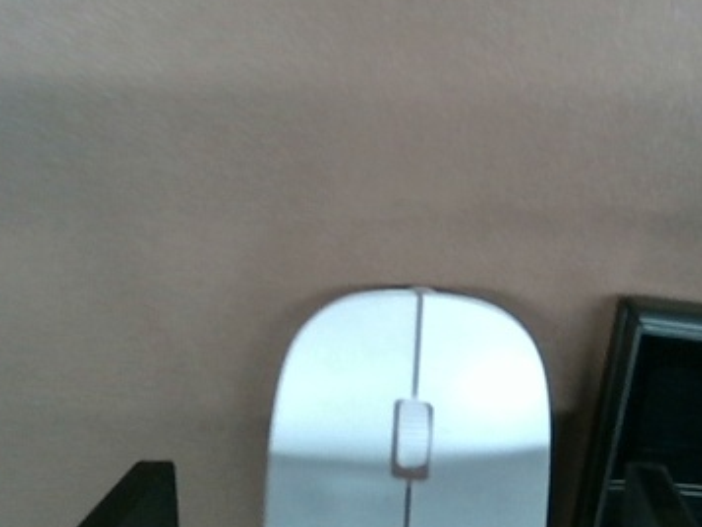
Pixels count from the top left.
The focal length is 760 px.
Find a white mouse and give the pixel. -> x=406, y=496
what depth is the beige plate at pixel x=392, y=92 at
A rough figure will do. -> There isn't a beige plate in this view.
